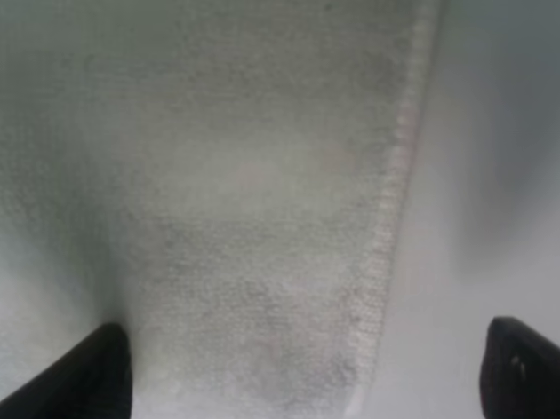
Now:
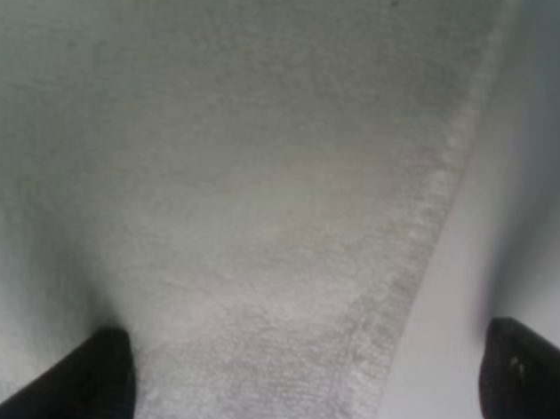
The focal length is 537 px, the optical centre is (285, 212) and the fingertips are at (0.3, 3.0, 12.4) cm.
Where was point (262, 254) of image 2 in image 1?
[253, 231]
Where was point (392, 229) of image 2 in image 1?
[363, 202]
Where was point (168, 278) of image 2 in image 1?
[173, 258]
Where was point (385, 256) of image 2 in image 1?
[361, 227]
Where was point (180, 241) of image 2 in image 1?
[180, 222]
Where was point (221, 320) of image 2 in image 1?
[227, 298]
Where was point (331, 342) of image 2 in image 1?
[329, 310]
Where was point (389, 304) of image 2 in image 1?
[374, 268]
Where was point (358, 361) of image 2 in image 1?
[355, 322]
